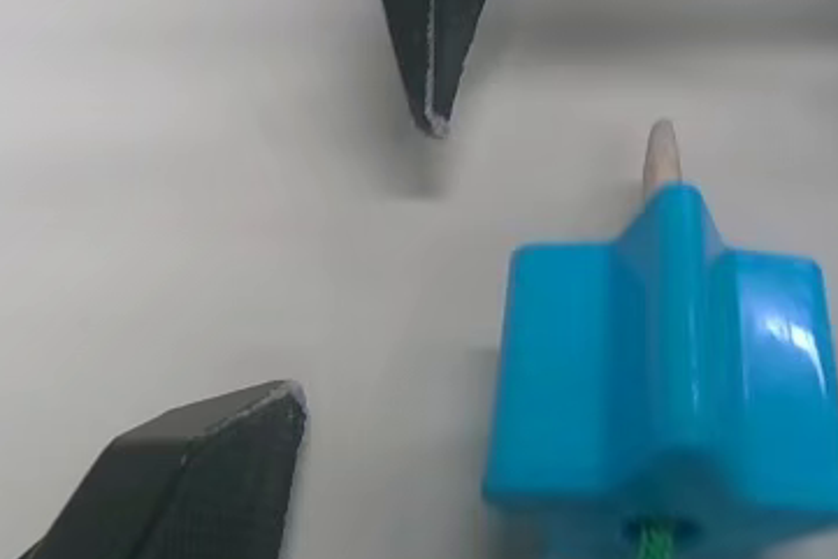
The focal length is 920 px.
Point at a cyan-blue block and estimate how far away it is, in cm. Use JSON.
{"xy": [665, 365], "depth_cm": 7.7}
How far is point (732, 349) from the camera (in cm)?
8.3
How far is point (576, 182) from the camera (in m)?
0.12
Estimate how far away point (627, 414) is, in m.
0.08
